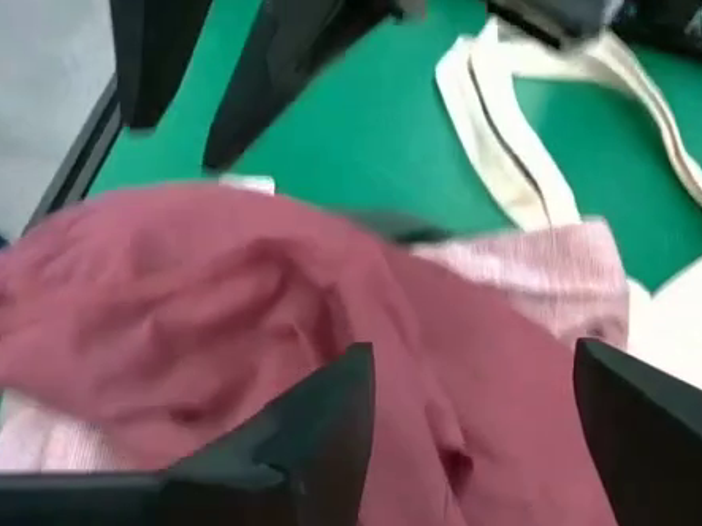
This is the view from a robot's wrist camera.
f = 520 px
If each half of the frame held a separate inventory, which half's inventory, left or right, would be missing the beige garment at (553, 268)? left
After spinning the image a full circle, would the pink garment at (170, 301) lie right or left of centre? left
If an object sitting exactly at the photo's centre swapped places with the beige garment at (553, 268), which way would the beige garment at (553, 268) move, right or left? left
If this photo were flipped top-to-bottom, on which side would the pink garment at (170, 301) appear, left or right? left
